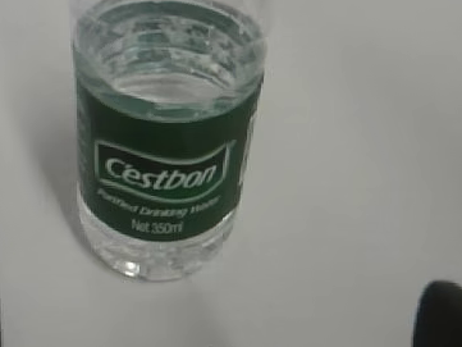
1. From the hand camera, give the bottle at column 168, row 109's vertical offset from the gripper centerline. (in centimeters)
up by 2.3
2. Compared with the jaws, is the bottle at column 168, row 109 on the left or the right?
left
